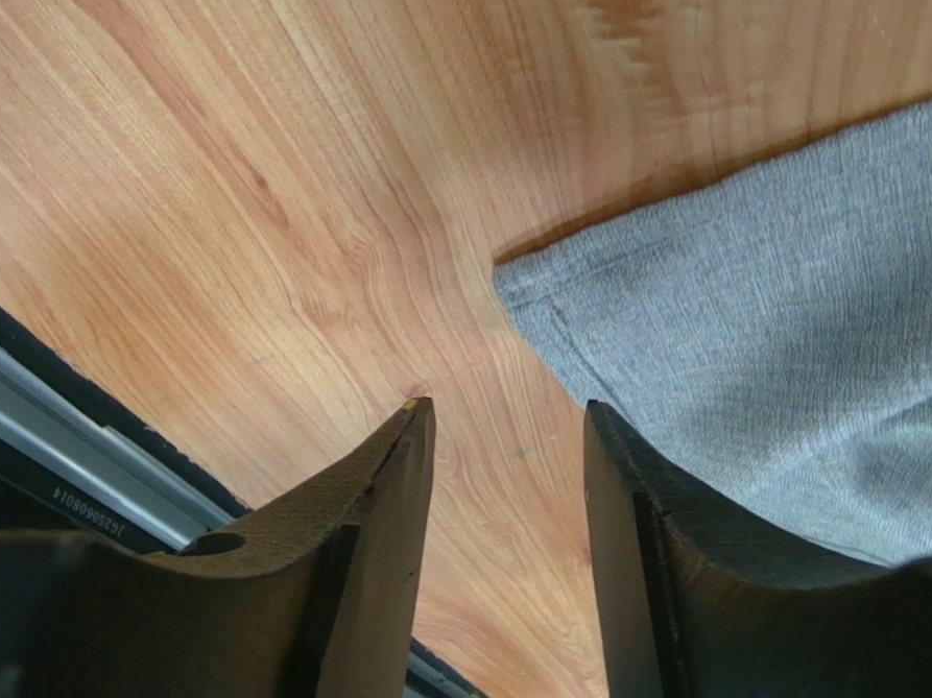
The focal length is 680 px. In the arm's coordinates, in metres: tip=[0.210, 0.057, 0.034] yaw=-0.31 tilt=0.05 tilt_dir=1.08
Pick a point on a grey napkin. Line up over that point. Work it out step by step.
Grey napkin: at (865, 326)
Where the gripper would land: (508, 321)
Offset right in the image: about 0.086 m
Offset up in the image: about 0.004 m
Image right, in the arm's axes = (cos(yaw), sin(yaw)) = (cos(-0.31), sin(-0.31)) = (0.952, -0.305)
Image up, in the arm's axes = (-sin(yaw), cos(yaw)) = (0.305, 0.952)
Move = offset right * image right + offset up * image up = 0.086 * (0.952, -0.305) + 0.004 * (0.305, 0.952) = (0.083, -0.022) m
Goal = tip + move = (0.210, 0.057) + (0.083, -0.022) = (0.293, 0.035) m
Length of the move = sqrt(0.083^2 + (-0.022)^2) = 0.086 m
Lined up before moving (within 0.02 m)? 0.086 >= 0.02, so no
